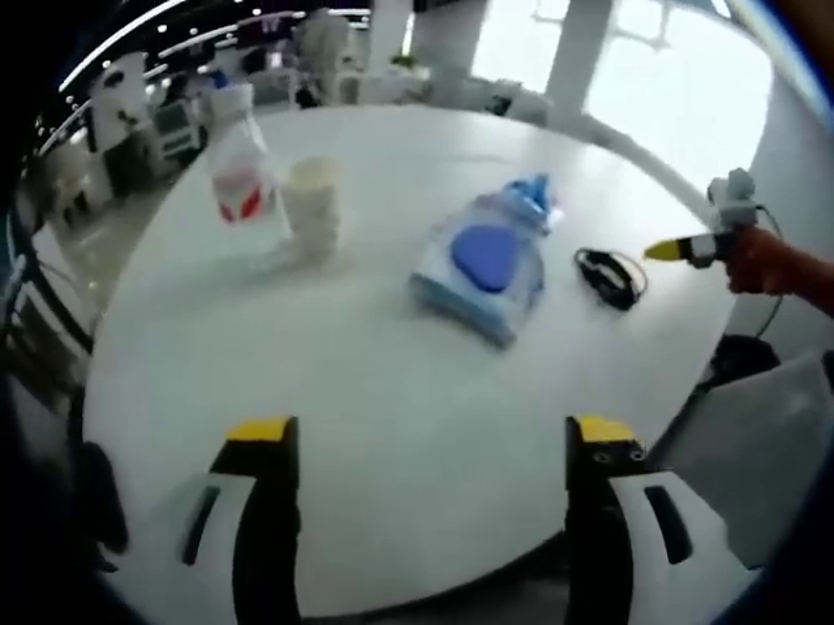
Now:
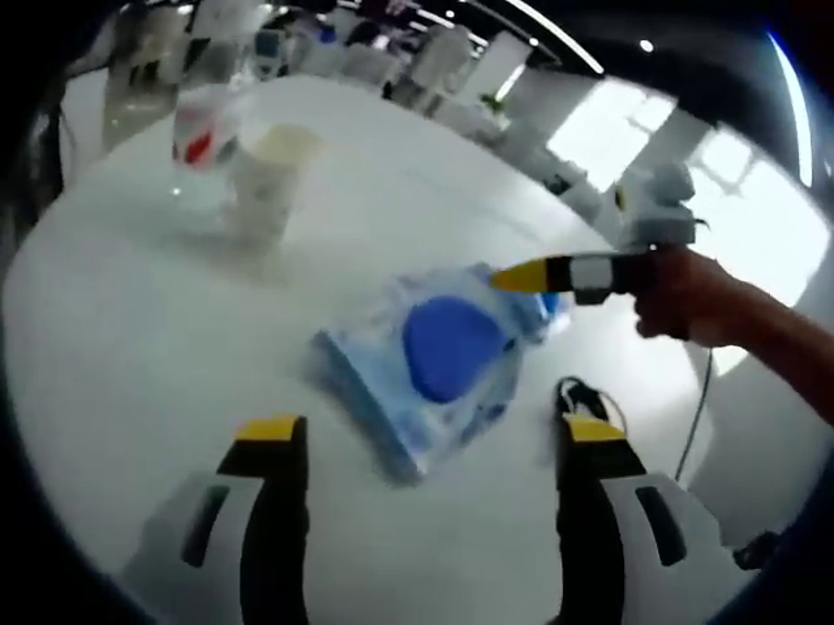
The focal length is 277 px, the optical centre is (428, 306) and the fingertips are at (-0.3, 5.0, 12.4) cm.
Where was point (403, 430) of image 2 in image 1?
[492, 312]
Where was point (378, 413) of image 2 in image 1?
[474, 307]
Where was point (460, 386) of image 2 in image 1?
[507, 279]
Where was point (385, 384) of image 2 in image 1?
[466, 292]
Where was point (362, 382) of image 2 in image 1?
[455, 293]
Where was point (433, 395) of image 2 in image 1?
[495, 289]
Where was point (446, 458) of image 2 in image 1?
[525, 324]
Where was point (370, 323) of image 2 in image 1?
[431, 262]
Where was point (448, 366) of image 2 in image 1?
[496, 269]
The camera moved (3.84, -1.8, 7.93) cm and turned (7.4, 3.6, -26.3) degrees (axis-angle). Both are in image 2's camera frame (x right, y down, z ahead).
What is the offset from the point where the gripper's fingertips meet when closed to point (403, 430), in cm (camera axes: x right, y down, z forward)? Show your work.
In image 1: (492, 312)
Lens distortion: too large to triangulate
Estimated depth ≈ 14.5 cm
Right of the camera ≈ -1.4 cm
Down from the camera ≈ 7.0 cm
From the fingertips = (right, down, depth) - fingertips = (-1.4, 7.0, 14.5) - (-0.3, 5.0, 12.4) = (-1.1, 2.0, 2.1) cm
Would closing now pinch that exact spot? no
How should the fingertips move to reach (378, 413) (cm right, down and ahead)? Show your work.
In image 1: (474, 307)
Lens distortion: too large to triangulate
Estimated depth ≈ 14.4 cm
Right of the camera ≈ -2.8 cm
Down from the camera ≈ 5.9 cm
From the fingertips = (right, down, depth) - fingertips = (-2.8, 5.9, 14.4) - (-0.3, 5.0, 12.4) = (-2.5, 0.9, 2.0) cm
Would closing now pinch that exact spot? no
